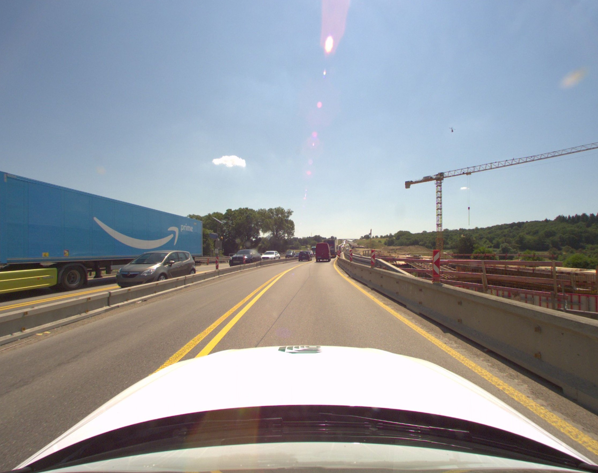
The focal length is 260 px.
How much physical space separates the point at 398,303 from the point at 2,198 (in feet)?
41.8

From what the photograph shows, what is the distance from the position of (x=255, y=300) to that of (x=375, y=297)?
149 inches

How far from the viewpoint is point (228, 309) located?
6.57 m

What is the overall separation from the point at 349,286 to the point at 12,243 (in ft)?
38.5

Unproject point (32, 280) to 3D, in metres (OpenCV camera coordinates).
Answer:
(-9.15, 1.50, 8.77)

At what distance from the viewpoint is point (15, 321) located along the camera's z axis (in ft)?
14.6

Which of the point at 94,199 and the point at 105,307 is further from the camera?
the point at 94,199

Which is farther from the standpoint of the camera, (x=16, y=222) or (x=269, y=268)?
(x=269, y=268)

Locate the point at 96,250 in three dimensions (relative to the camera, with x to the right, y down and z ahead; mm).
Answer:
(-8924, 629, 11357)

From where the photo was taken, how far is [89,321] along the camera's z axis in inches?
221

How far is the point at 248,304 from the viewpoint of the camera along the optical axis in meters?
7.23

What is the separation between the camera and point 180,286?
1026 centimetres

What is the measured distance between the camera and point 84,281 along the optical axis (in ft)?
35.5

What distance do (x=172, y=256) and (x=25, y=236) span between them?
5.87 metres

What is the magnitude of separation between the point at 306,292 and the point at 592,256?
287 feet

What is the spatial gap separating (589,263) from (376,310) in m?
83.6

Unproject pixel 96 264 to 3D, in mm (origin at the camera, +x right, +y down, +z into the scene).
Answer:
(-10624, 1448, 13492)

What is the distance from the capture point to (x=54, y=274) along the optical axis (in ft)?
31.3

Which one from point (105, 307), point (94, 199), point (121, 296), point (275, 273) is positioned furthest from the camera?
point (275, 273)

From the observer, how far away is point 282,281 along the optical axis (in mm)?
12645

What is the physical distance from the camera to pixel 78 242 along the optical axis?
10.5 meters

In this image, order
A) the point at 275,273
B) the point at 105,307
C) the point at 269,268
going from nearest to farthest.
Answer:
the point at 105,307 < the point at 275,273 < the point at 269,268

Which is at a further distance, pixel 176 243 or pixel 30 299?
pixel 176 243
